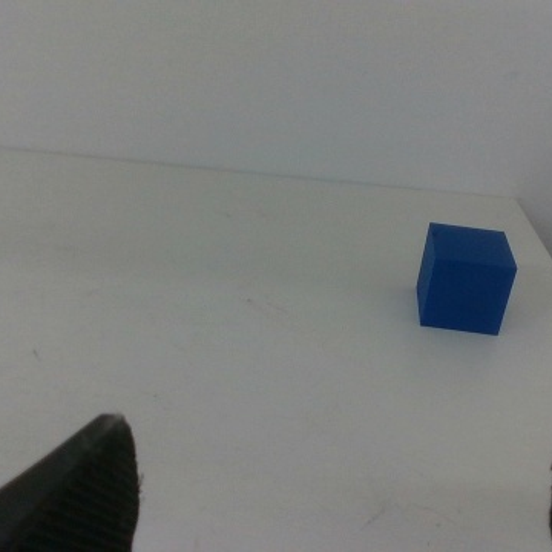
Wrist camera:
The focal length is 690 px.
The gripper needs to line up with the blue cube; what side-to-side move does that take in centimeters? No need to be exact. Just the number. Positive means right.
9
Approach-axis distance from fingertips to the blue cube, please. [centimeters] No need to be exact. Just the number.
30
